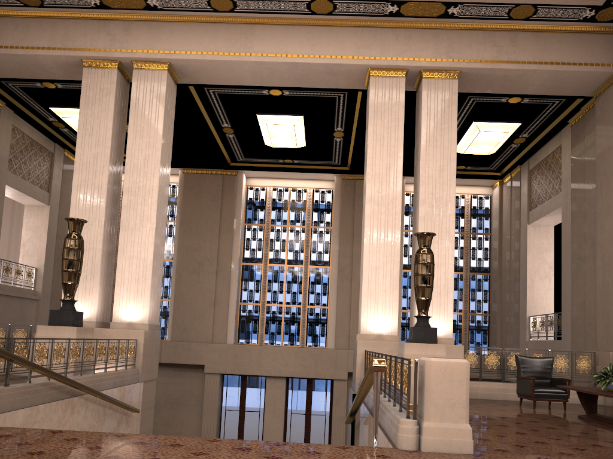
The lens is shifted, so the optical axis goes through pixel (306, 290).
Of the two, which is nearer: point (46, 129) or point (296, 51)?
point (296, 51)

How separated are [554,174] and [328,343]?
7.97m

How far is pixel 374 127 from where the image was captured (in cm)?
1036

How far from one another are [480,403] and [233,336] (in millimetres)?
9511

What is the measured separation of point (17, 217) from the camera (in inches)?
710

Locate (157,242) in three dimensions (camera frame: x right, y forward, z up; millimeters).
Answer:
(-2954, 10432, 943)

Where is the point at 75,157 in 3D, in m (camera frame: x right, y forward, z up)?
(-4.58, 10.47, 2.63)

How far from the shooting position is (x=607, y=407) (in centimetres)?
923

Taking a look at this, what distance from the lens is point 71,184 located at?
54.3ft

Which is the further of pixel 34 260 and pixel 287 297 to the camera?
pixel 287 297

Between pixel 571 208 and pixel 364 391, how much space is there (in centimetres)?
877

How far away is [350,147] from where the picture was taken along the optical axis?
1517cm

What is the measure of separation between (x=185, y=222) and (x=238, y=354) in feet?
15.2

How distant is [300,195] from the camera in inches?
701

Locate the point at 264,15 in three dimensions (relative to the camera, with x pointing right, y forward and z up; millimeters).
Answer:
(-828, 10343, 5396)

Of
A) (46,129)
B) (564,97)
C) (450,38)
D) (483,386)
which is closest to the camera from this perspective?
(483,386)

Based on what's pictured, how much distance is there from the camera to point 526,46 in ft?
33.6

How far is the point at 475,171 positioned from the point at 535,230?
117 inches

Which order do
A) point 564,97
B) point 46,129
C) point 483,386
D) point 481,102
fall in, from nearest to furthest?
point 483,386 < point 564,97 < point 481,102 < point 46,129

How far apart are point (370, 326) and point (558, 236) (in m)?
10.6

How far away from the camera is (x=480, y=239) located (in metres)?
17.5

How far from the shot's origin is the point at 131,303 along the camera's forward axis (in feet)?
33.3

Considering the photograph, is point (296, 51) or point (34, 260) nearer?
point (296, 51)
